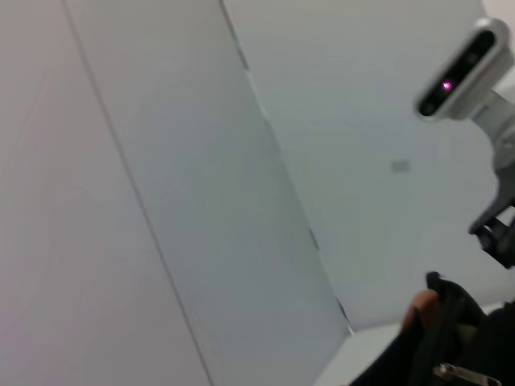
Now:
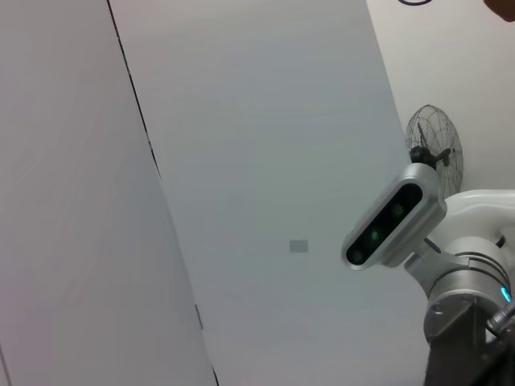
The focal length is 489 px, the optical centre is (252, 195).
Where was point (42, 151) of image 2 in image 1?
[169, 101]
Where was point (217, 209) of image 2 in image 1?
[320, 141]
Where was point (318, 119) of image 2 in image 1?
[407, 41]
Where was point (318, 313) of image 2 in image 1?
[424, 226]
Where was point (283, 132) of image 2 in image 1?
[374, 59]
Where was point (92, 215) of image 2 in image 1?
[213, 151]
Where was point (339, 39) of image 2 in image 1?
out of view
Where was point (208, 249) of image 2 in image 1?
[315, 179]
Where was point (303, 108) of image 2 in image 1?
[392, 34]
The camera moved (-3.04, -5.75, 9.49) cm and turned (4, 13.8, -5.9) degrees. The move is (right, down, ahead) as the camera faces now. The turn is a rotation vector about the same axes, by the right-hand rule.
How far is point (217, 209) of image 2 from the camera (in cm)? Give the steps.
In image 1: (320, 141)
Lens distortion: small
Corrected for the turn = (320, 141) rotated by (-4, -13.8, 5.9) degrees = (205, 177)
Parallax in y = 177 - 209 = -32 px
Pixels from centre = 177 - 195 = -18 px
Depth = (focal length * move down - pixels from centre * move ahead) / parallax = (489 * (-5.75) - (-18) * 9.49) / (-32) = (-2811.75 - (-170.82)) / (-32) = -2640.93 / (-32) = 82.5 cm
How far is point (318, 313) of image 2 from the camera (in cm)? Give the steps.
In image 1: (424, 226)
Lens distortion: small
Corrected for the turn = (424, 226) rotated by (-4, -13.8, 5.9) degrees = (295, 269)
Parallax in y = 269 - 313 = -44 px
Pixels from centre = 269 - 195 = 74 px
Depth = (focal length * move down - pixels from centre * move ahead) / parallax = (489 * (-5.75) - 74 * 9.49) / (-44) = (-2811.75 - 702.26) / (-44) = -3514.01 / (-44) = 79.9 cm
